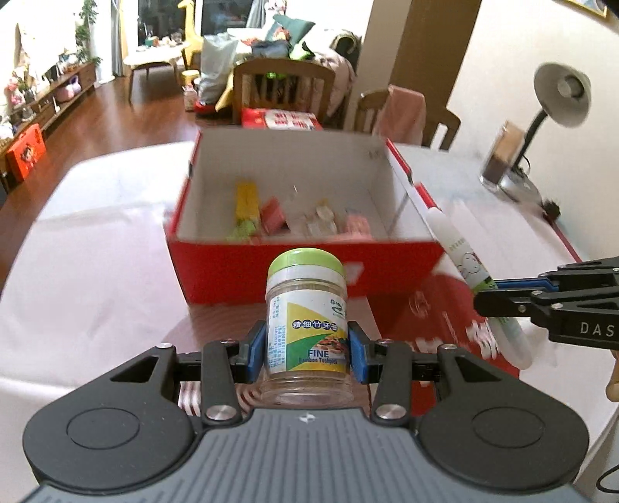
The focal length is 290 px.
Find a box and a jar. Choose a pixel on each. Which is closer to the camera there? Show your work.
Box: pixel (355, 171), depth ≈ 44.1 cm
Jar: pixel (306, 362), depth ≈ 11.7 cm
Compare the depths: 11.7 < 44.1
Closer to the camera: jar
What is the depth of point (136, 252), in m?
0.334
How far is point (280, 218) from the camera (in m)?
0.379
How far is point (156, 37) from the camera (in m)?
2.665
